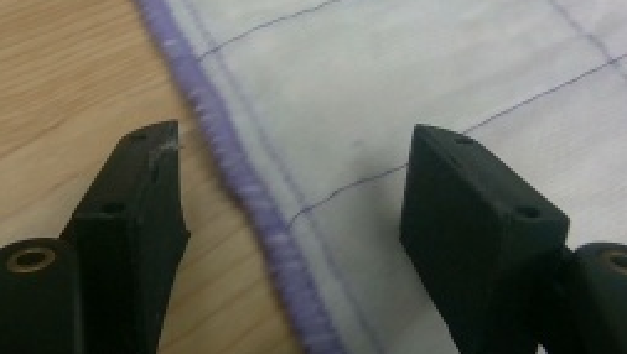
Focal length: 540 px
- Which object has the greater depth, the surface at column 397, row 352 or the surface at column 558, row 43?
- the surface at column 558, row 43
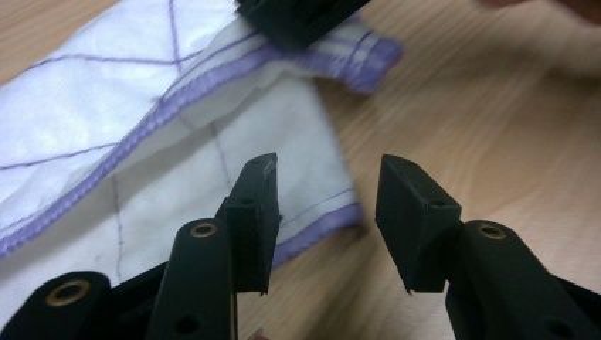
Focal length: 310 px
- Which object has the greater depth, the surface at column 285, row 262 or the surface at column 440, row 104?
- the surface at column 440, row 104
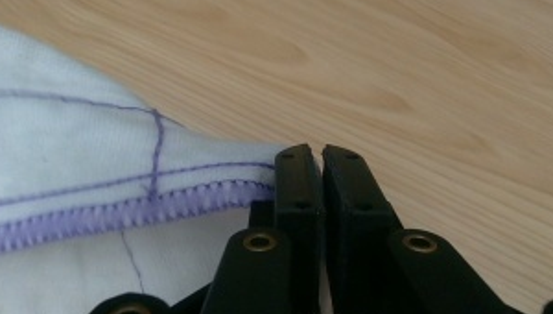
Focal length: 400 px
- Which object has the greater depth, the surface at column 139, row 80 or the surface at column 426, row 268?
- the surface at column 139, row 80
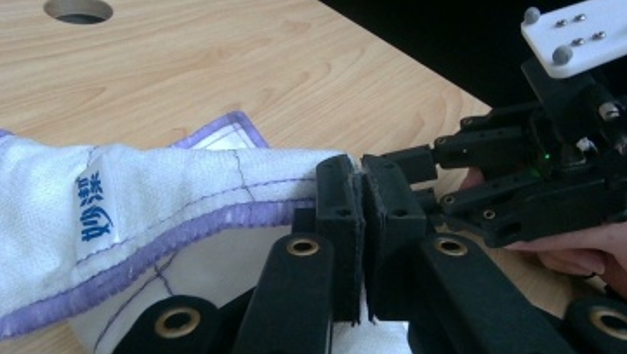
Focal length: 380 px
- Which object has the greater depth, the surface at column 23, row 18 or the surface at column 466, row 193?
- the surface at column 23, row 18
